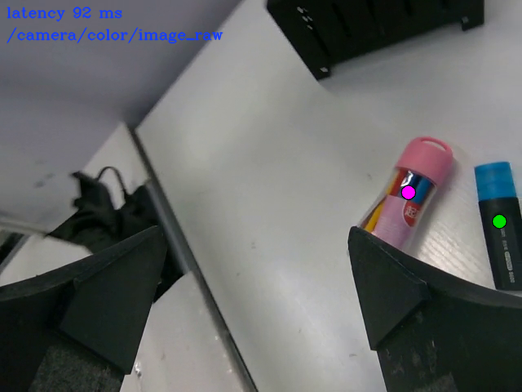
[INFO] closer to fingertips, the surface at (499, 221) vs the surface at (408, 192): the surface at (408, 192)
